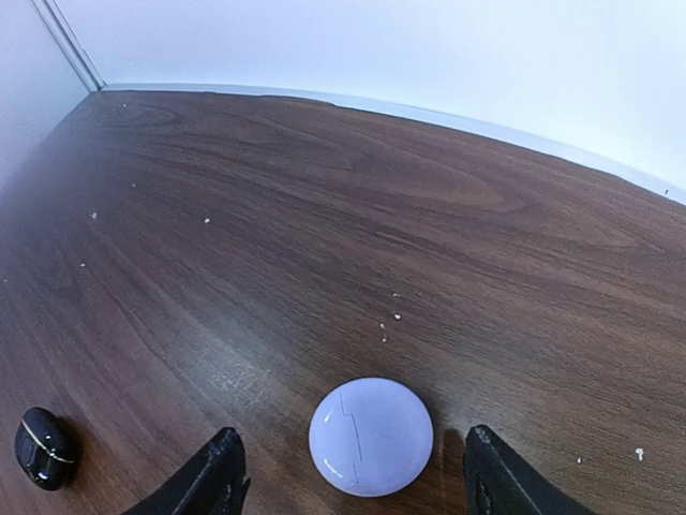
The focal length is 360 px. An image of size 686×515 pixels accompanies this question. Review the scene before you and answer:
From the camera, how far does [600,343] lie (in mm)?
142

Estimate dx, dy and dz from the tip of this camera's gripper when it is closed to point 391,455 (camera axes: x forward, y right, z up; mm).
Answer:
(29, 15, -20)

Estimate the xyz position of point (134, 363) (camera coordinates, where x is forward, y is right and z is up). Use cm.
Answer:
(18.5, -12.8, -6.4)

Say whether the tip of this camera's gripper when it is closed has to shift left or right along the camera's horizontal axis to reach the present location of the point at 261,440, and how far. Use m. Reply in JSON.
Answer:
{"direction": "left", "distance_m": 0.042}

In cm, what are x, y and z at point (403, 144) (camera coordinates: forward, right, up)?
(23.9, 3.8, 7.5)

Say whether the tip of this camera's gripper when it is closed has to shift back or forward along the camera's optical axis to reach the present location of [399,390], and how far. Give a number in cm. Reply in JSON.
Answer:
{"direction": "forward", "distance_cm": 4.6}

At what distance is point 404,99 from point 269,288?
0.181 meters

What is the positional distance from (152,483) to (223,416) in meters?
0.058

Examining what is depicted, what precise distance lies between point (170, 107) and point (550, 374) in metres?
0.420

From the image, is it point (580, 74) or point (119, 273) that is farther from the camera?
point (119, 273)

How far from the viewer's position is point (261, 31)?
0.926 ft

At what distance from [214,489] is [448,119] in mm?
259

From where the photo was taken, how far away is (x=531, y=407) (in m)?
0.136

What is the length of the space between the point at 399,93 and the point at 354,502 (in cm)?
27.3

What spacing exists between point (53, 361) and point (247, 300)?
0.168m

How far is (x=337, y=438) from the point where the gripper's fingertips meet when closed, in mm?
42

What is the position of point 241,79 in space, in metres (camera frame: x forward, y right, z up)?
(0.343, -0.112, 0.185)

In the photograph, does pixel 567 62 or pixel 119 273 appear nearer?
pixel 567 62

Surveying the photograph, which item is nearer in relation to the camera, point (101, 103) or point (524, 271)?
point (524, 271)

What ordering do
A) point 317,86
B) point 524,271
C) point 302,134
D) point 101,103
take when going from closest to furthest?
point 524,271 < point 302,134 < point 317,86 < point 101,103

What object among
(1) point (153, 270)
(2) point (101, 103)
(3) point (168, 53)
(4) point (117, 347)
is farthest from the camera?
(2) point (101, 103)

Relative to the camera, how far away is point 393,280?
0.184 metres

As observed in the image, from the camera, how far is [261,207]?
0.231 metres

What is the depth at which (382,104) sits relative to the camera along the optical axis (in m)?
0.271

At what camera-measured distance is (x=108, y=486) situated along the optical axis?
0.144 meters

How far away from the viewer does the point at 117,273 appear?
0.747ft

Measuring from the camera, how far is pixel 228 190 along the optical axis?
0.810 feet
